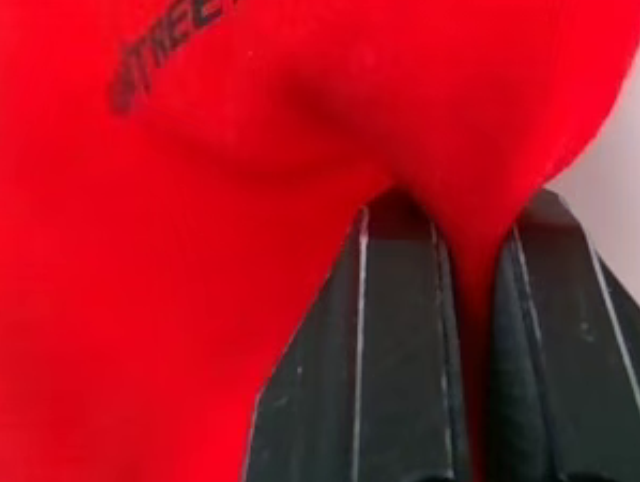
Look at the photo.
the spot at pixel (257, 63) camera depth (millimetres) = 106
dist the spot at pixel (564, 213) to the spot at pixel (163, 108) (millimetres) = 72
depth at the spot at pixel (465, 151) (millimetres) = 76
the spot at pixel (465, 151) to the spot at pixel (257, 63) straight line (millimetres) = 39
